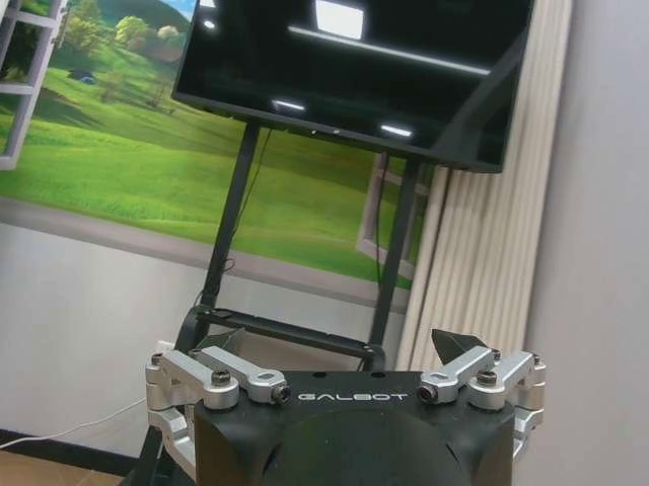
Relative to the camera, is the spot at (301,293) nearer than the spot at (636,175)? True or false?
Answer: False.
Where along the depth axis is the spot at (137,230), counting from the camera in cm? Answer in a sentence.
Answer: Along the camera's viewing axis, the spot at (137,230) is 130 cm out.
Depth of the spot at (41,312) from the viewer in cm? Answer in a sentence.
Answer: The distance between the lens and the spot at (41,312) is 127 cm.
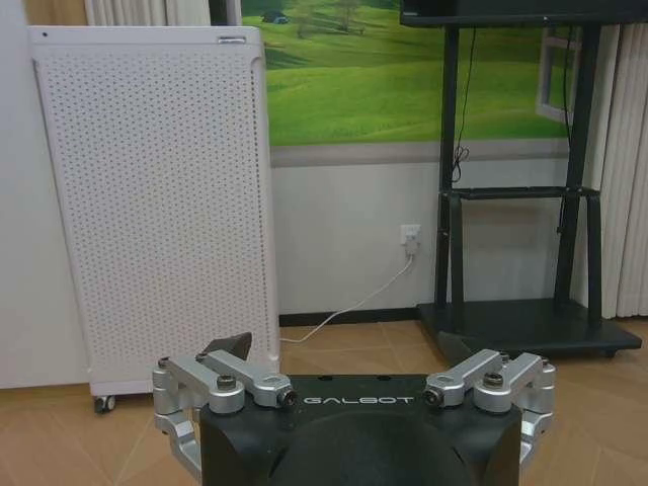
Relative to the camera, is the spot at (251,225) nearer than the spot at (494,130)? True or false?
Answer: True.
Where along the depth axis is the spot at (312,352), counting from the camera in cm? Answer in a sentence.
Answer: Along the camera's viewing axis, the spot at (312,352) is 152 cm out.
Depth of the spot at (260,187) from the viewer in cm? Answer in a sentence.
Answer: The distance between the lens and the spot at (260,187) is 108 cm.
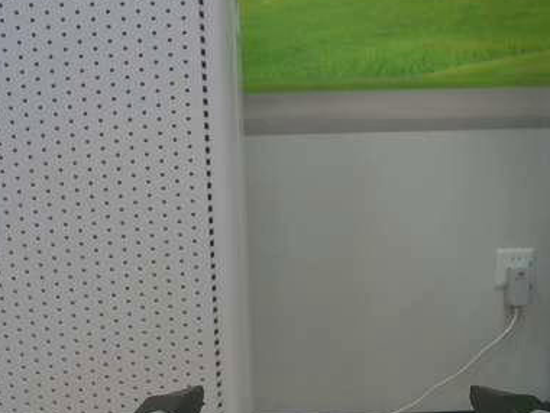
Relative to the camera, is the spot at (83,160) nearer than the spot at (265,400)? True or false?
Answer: True.
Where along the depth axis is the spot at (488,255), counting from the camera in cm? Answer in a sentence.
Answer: Along the camera's viewing axis, the spot at (488,255) is 121 cm out.
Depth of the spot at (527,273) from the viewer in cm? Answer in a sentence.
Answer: The distance between the lens and the spot at (527,273) is 117 cm.
